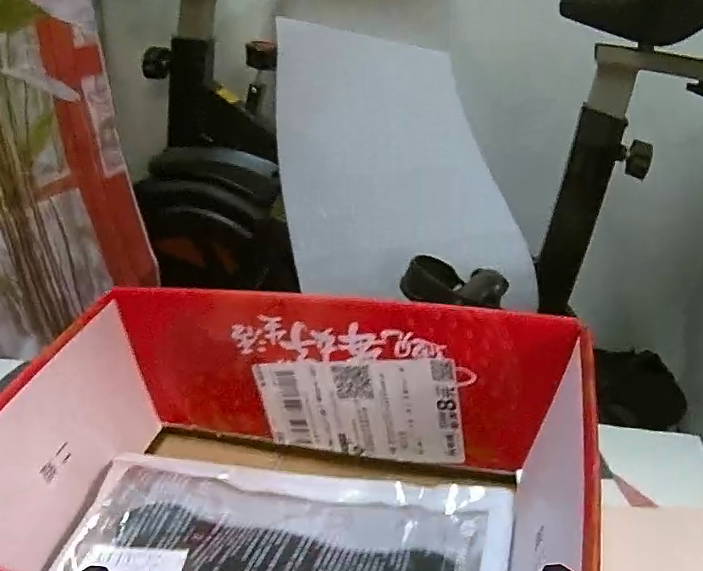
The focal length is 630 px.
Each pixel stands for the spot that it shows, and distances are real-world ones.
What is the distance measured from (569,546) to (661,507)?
192 millimetres

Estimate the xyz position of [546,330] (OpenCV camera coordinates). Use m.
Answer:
(0.106, 0.022, 0.333)

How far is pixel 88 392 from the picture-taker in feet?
1.245

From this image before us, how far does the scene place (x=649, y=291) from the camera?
113.2 centimetres

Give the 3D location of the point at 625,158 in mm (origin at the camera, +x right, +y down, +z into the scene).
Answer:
(361, -183, 780)

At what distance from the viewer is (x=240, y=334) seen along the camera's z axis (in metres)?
0.393

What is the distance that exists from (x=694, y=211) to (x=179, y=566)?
106.7cm

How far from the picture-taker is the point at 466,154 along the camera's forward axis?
0.974 metres

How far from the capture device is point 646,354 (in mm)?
1160

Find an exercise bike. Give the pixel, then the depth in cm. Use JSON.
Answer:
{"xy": [610, 168], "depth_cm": 78.3}

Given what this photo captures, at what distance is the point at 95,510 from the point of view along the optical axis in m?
0.343

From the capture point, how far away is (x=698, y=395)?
100.6cm

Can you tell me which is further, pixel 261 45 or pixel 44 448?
pixel 261 45

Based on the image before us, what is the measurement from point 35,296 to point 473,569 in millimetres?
641

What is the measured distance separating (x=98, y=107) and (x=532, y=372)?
704 millimetres

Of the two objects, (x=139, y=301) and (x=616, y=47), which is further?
(x=616, y=47)

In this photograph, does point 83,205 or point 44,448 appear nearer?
point 44,448

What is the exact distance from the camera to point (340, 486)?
352 millimetres
